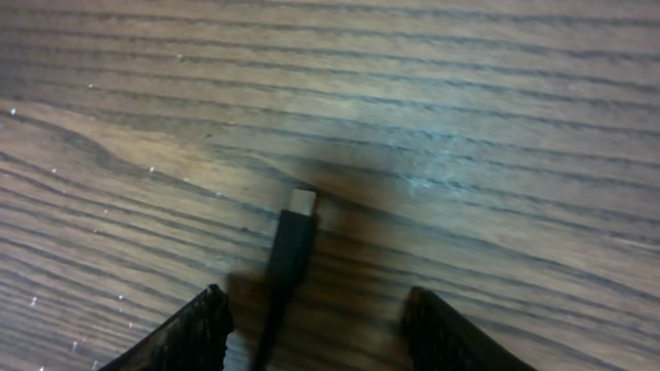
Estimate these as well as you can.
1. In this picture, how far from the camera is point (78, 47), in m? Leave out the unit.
0.114
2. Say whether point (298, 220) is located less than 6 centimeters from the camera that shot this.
no
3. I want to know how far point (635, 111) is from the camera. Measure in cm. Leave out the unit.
9.9
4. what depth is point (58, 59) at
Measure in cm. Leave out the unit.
11.5
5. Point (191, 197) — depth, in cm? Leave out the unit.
10.8
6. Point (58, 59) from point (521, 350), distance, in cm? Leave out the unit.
17.7
